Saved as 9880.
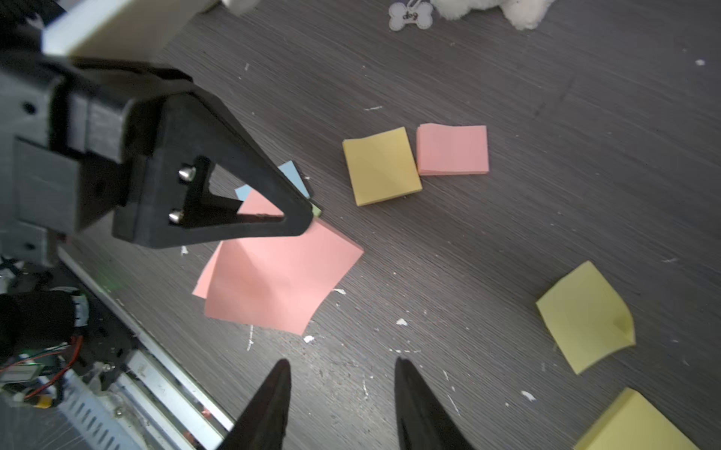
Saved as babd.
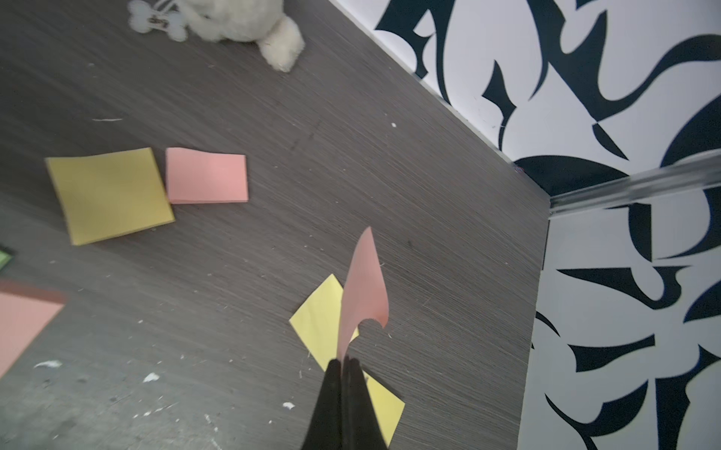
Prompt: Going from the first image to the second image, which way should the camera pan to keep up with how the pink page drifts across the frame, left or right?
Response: left

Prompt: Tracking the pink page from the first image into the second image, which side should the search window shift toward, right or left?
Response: left

